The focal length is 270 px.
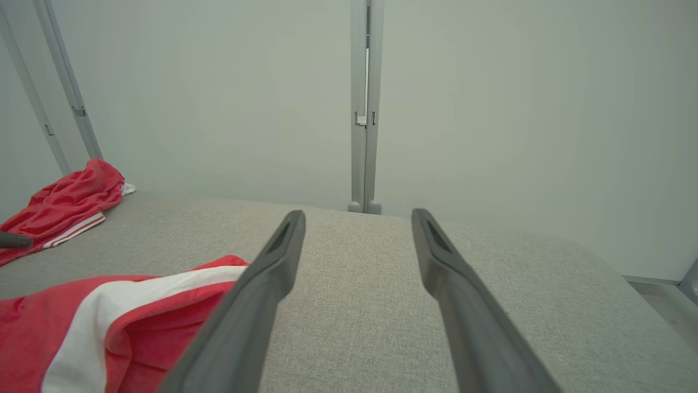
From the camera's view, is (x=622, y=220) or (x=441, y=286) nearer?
(x=441, y=286)

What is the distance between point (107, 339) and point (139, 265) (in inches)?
8.17

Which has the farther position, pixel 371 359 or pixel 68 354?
pixel 371 359

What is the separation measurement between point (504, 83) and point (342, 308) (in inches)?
23.74

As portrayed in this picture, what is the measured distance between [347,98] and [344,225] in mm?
378

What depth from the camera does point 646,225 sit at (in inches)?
25.59

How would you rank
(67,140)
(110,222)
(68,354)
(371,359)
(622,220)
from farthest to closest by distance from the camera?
(67,140) > (622,220) > (110,222) > (371,359) > (68,354)

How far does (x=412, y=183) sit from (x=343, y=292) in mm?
501

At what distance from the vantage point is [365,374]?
0.217 meters

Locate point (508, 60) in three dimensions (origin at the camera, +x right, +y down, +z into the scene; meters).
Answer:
(0.349, -0.294, 0.575)

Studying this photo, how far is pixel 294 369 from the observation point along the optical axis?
220mm

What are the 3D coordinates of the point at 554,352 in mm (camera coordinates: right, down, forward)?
(187, 143, 236)

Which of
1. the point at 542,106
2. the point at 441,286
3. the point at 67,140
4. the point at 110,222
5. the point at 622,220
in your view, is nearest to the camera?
the point at 441,286

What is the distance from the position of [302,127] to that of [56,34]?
0.846 metres

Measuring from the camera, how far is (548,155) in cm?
63.5

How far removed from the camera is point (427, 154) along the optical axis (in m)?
0.696

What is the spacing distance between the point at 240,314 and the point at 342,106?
26.39 inches

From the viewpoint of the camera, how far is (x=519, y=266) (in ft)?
1.137

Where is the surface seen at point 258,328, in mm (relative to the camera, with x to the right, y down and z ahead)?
(-22, 33, 66)

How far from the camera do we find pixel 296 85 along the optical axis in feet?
2.255

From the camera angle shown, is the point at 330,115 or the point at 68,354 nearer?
the point at 68,354

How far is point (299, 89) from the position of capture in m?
0.690

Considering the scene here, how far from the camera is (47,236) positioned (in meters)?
0.367
